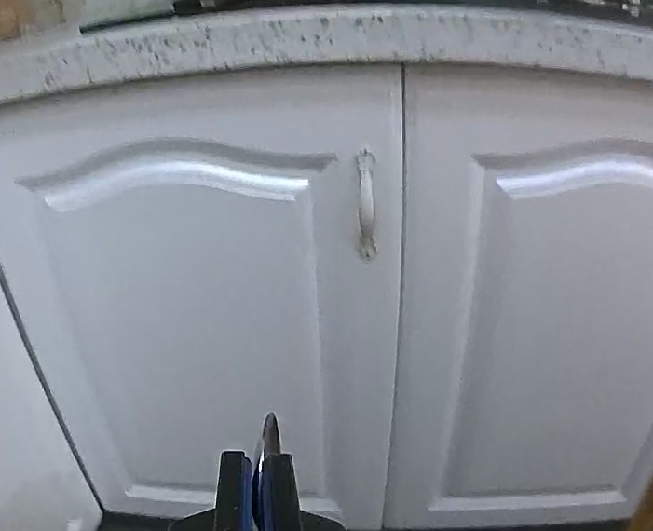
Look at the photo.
From the viewpoint of this photo, the point at [270, 47] is 0.44 metres away.
From the viewpoint of this photo, the point at [387, 250] is 0.56 metres away.
From the viewpoint of this photo, the point at [366, 215] is 0.52 metres away.
